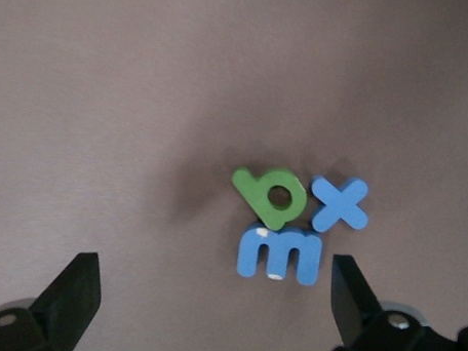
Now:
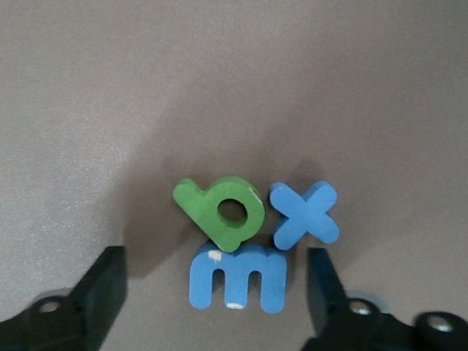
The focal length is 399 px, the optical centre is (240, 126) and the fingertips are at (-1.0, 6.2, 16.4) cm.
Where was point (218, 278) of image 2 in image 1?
[263, 251]
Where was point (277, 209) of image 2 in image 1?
[317, 197]
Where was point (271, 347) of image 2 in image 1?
[301, 316]
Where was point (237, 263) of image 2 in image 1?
[280, 240]
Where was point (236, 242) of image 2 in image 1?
[281, 222]
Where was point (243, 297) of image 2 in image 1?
[283, 269]
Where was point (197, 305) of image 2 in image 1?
[243, 274]
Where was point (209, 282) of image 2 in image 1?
[255, 255]
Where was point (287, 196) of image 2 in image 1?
[326, 187]
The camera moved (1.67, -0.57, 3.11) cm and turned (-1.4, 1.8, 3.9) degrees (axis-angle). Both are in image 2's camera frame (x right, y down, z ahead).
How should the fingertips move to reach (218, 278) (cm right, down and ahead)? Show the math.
In image 1: (263, 251)
Lens distortion: small
Corrected for the turn = (263, 251) rotated by (1.4, -1.8, -3.9) degrees = (258, 239)
Shift in x = 258 - 218 = 40 px
Pixels from centre = 258 - 240 = 18 px
Depth = (focal length * move right - pixels from centre * move ahead) / shift = (399 * 1.67 - 18 * 3.11) / 40 = (666.33 - 55.98) / 40 = 610.35 / 40 = 15.3 cm
Right of the camera = (x - centre x) * depth / focal length = (218 - 240) * 15.3 / 399 = -0.8 cm
Down from the camera = (y - centre y) * depth / focal length = (278 - 126) * 15.3 / 399 = 5.8 cm
From the fingertips = (right, down, depth) - fingertips = (-0.8, 5.8, 15.3) - (-1.0, 6.2, 16.4) = (0.2, -0.4, -1.1) cm
Would closing now pinch that exact spot? yes
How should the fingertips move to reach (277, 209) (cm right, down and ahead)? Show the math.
In image 1: (317, 197)
Lens distortion: small
Corrected for the turn = (317, 197) rotated by (1.4, -1.8, -3.9) degrees = (308, 182)
Shift in x = 308 - 277 = 31 px
Pixels from centre = 308 - 240 = 68 px
Depth = (focal length * move right - pixels from centre * move ahead) / shift = (399 * 1.67 - 68 * 3.11) / 31 = (666.33 - 211.48) / 31 = 454.85 / 31 = 14.7 cm
Right of the camera = (x - centre x) * depth / focal length = (277 - 240) * 14.7 / 399 = 1.4 cm
Down from the camera = (y - centre y) * depth / focal length = (209 - 126) * 14.7 / 399 = 3.1 cm
From the fingertips = (right, down, depth) - fingertips = (1.4, 3.1, 14.7) - (-1.0, 6.2, 16.4) = (2.4, -3.1, -1.7) cm
Would closing now pinch that exact spot? no
